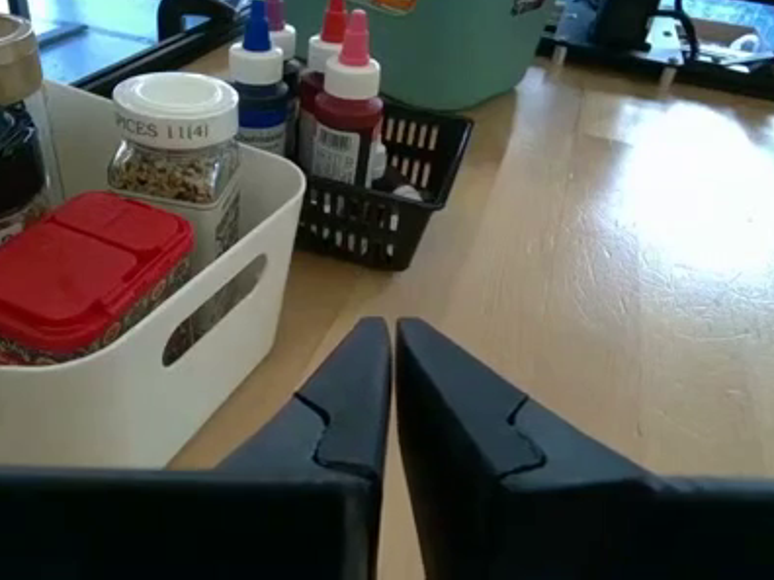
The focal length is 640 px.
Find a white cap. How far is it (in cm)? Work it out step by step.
Pixel: (176, 114)
Opposite edges: (116, 111), (237, 111)
Size in the image = 237 - 116 = 121 px
Physical size ~ 4.2 cm
Distance from the camera = focal length * physical size / size in the image = 640 * 4.2 / 121 = 22.2 cm
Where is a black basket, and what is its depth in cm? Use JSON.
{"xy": [364, 225], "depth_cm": 32.8}
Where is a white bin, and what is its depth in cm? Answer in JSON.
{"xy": [108, 411], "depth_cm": 18.5}
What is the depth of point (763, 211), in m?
0.417
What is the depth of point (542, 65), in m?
0.615
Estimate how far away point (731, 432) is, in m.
0.260
